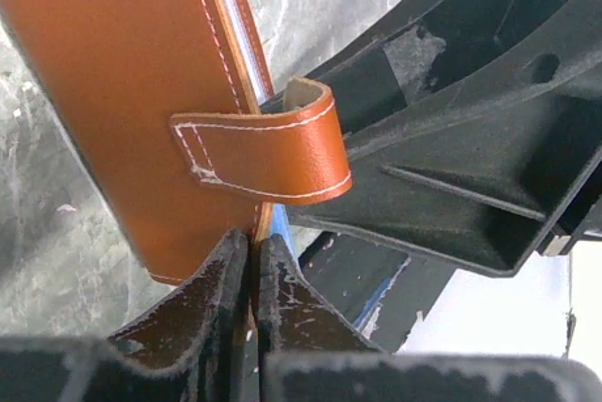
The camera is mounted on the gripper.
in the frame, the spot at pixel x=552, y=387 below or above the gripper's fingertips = Below.
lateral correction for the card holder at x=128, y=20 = Left.
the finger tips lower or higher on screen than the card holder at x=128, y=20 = Lower.
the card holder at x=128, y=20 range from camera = 12 centimeters.
